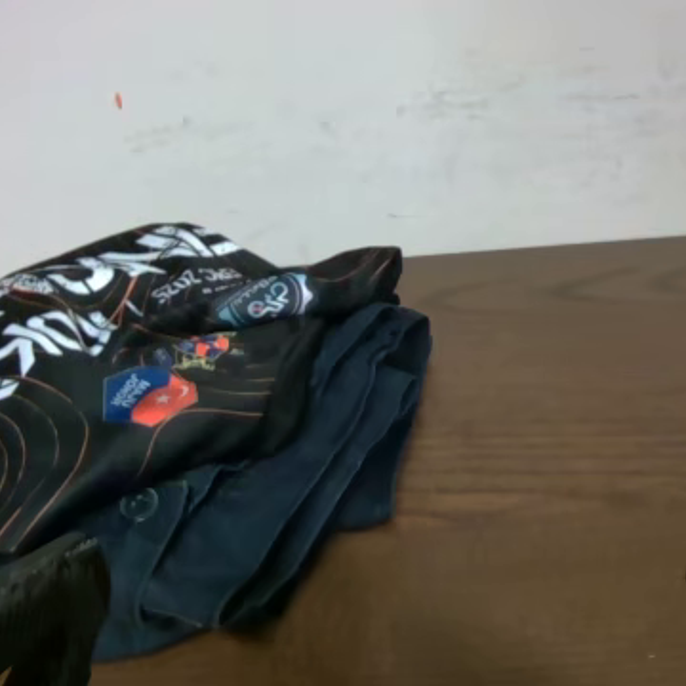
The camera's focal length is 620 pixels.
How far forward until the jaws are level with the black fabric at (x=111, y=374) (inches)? 6.6
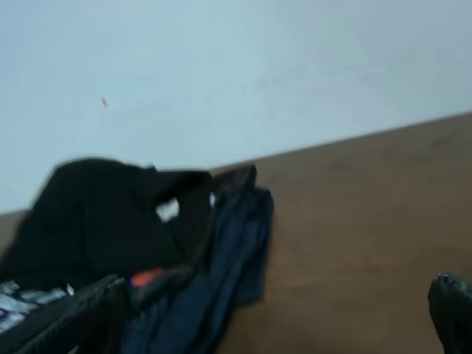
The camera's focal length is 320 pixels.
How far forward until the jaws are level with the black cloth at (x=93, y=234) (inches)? 7.0
